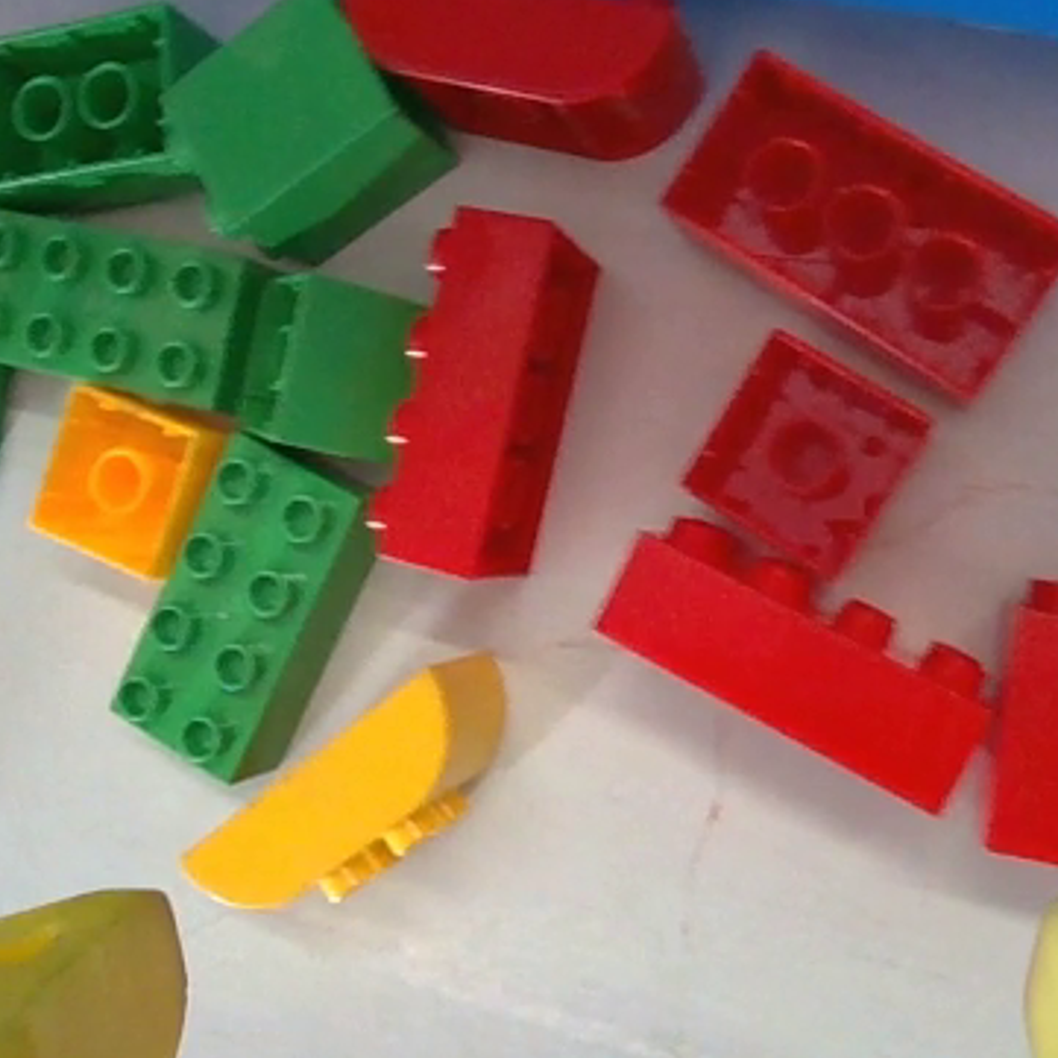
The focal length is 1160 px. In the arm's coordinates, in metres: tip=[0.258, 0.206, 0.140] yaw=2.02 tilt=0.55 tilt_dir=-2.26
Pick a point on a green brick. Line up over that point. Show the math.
Green brick: pixel (65, 98)
Where the gripper would land: (772, 737)
Error right in the image ~ -0.141 m
Error up in the image ~ 0.128 m
Image right, in the arm's axes = (cos(yaw), sin(yaw)) = (cos(2.02), sin(2.02)) = (-0.434, 0.901)
Image up, in the arm's axes = (-sin(yaw), cos(yaw)) = (-0.901, -0.434)
Move = error right * image right + error up * image up = -0.141 * (-0.434, 0.901) + 0.128 * (-0.901, -0.434) = (-0.054, -0.183) m
Goal = tip + move = (0.258, 0.206) + (-0.054, -0.183) = (0.204, 0.023) m
Length of the move = sqrt((-0.054)**2 + (-0.183)**2) = 0.191 m
Lined up before moving (within 0.02 m)? 0.191 >= 0.02, so no
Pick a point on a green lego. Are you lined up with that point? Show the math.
Green lego: pixel (256, 599)
Where the gripper would land: (772, 737)
Error right in the image ~ -0.097 m
Error up in the image ~ 0.025 m
Image right, in the arm's axes = (cos(yaw), sin(yaw)) = (cos(2.02), sin(2.02)) = (-0.434, 0.901)
Image up, in the arm's axes = (-sin(yaw), cos(yaw)) = (-0.901, -0.434)
Move = error right * image right + error up * image up = -0.097 * (-0.434, 0.901) + 0.025 * (-0.901, -0.434) = (0.020, -0.098) m
Goal = tip + move = (0.258, 0.206) + (0.020, -0.098) = (0.278, 0.108) m
Length of the move = sqrt(0.020**2 + (-0.098)**2) = 0.100 m
Lined up (within 0.02 m)? 0.100 >= 0.02, so no
